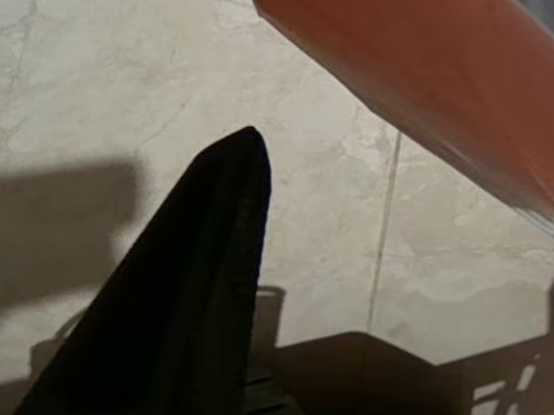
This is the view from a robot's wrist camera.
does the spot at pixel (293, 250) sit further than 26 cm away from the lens Yes
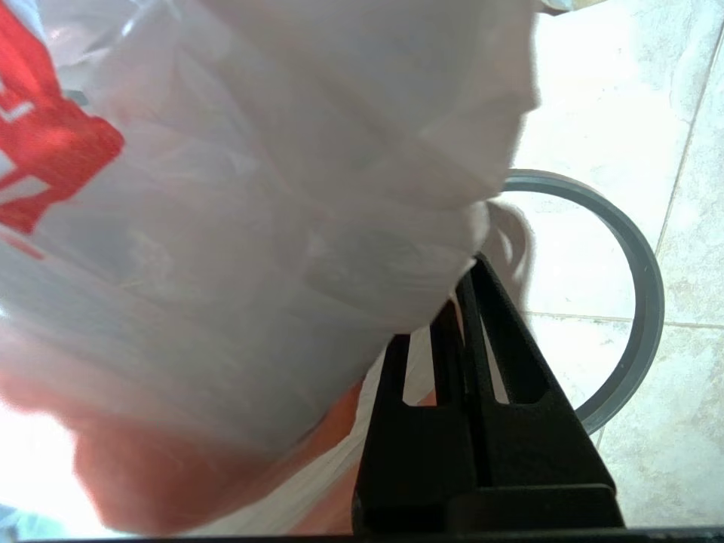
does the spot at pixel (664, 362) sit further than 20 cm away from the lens Yes
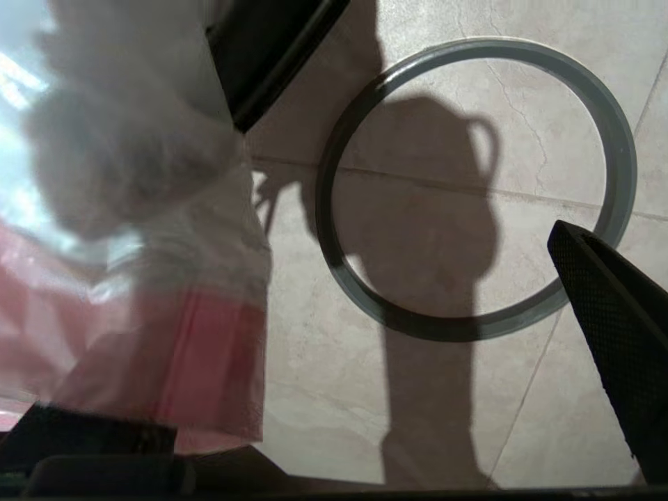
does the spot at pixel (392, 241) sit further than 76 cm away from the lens No
